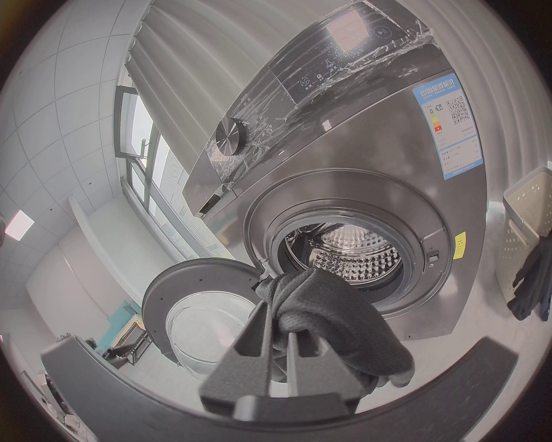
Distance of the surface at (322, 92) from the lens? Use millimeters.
It's 122 millimeters away.
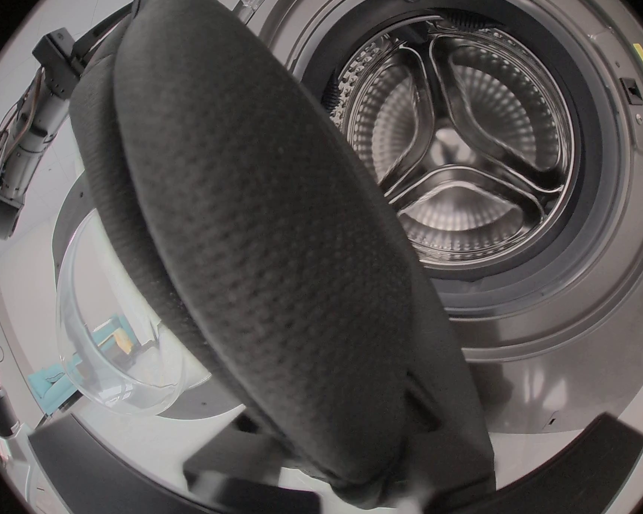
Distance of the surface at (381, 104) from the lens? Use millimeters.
It's 360 millimeters away.
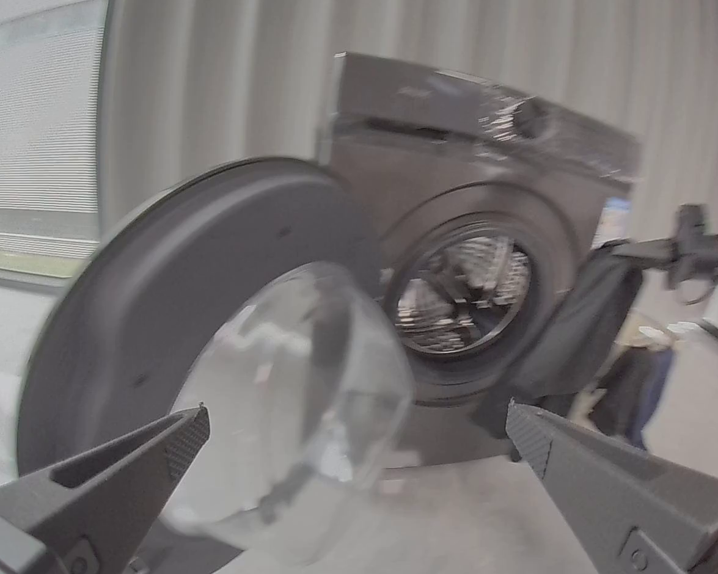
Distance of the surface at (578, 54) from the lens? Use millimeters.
It's 779 millimeters away.
